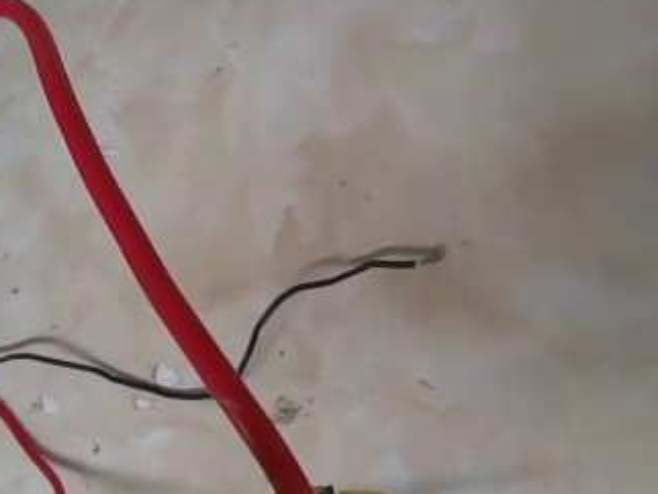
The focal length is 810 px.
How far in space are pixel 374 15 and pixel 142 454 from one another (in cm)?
13.6

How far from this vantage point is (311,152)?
0.674 ft

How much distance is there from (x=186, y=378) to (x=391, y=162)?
8.3 centimetres

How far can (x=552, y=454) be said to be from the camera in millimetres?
173

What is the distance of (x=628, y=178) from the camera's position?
16.8 cm

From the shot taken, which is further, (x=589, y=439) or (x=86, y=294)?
(x=86, y=294)

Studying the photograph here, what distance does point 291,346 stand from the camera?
206 millimetres

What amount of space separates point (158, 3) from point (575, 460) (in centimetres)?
16.7

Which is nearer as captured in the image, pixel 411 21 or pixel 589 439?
pixel 589 439

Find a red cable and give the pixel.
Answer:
(168, 305)

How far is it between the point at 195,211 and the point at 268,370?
4.9 centimetres

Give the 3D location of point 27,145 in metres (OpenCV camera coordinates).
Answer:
(-0.097, -0.033, 0.257)

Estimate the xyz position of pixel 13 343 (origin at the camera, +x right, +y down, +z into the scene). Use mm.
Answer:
(-100, 31, 256)

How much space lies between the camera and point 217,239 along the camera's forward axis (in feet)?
0.717

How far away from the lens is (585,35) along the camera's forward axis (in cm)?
17.3

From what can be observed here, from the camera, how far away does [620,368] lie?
0.167 m

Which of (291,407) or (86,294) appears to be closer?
(291,407)

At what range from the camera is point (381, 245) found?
0.639 feet
